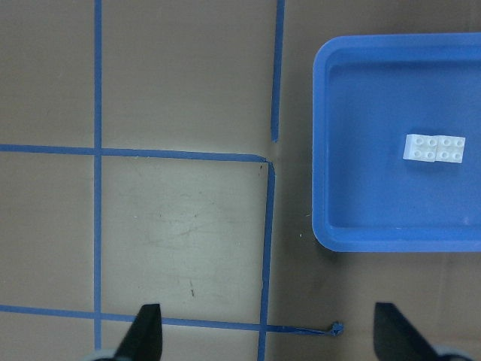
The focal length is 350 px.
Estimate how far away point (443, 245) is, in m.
0.437
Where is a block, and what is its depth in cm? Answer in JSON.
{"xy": [422, 147], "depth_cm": 43.7}
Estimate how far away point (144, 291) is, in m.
0.502
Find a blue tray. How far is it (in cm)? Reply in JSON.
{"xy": [385, 88], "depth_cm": 45.0}
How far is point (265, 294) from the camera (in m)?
0.492
